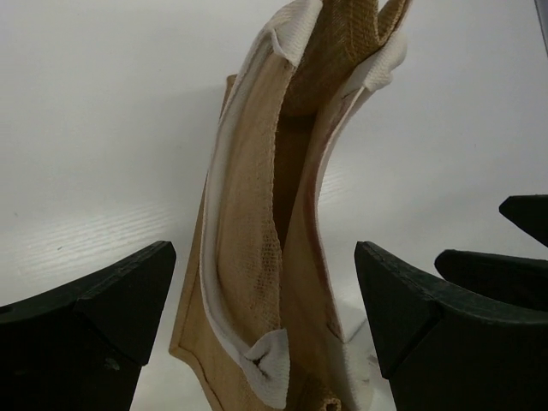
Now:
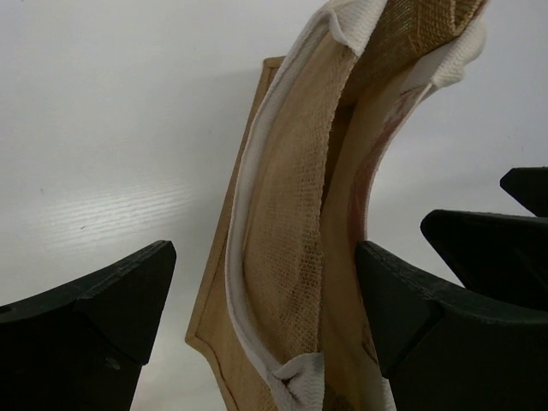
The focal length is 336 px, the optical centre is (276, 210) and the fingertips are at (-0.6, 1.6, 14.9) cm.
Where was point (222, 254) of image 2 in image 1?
[198, 262]
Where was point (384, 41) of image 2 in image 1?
[327, 53]
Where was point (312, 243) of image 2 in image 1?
[268, 231]
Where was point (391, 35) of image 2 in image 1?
[332, 48]
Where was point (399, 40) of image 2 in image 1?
[338, 52]
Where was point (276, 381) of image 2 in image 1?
[247, 362]
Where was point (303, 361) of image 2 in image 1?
[269, 339]
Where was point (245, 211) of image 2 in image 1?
[215, 215]
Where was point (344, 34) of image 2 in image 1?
[282, 48]
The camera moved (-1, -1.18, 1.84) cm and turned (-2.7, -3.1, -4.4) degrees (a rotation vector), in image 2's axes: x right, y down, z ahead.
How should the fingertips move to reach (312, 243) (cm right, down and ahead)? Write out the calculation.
Same point in image 1: (268, 231)
Lens distortion: small
Corrected for the turn = (268, 231) rotated by (2.7, 3.1, 4.4) degrees = (285, 215)
Shift in y = 215 - 243 = -28 px
Pixels from centre = 215 - 210 = 5 px
Depth = (focal length × move down - pixels from centre × move ahead) / shift = (336 × (-1.18) - 5 × 1.84) / (-28) = (-396.48 - 9.2) / (-28) = -405.68 / (-28) = 14.5 cm
Right of the camera = (x - centre x) × depth / focal length = (312 - 276) × 14.5 / 336 = 1.6 cm
Down from the camera = (y - centre y) × depth / focal length = (243 - 210) × 14.5 / 336 = 1.4 cm
Offset = (right, down, depth) - fingertips = (1.6, 1.4, 14.5) - (-0.6, 1.6, 14.9) = (2.2, -0.2, -0.4) cm
Between the fingers? maybe
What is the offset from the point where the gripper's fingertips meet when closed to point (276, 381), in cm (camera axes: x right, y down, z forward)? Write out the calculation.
Same point in image 1: (247, 362)
Lens distortion: small
Corrected for the turn = (247, 362) rotated by (2.7, 3.1, 4.4) degrees = (255, 341)
Shift in y = 341 - 381 = -40 px
Pixels from centre = 341 - 210 = 131 px
Depth = (focal length × move down - pixels from centre × move ahead) / shift = (336 × (-1.18) - 131 × 1.84) / (-40) = (-396.48 - 241.04) / (-40) = -637.52 / (-40) = 15.9 cm
Right of the camera = (x - centre x) × depth / focal length = (276 - 276) × 15.9 / 336 = 0.0 cm
Down from the camera = (y - centre y) × depth / focal length = (381 - 210) × 15.9 / 336 = 8.1 cm
Offset = (right, down, depth) - fingertips = (0.0, 8.1, 15.9) - (-0.6, 1.6, 14.9) = (0.6, 6.5, 1.0) cm
Between the fingers? no
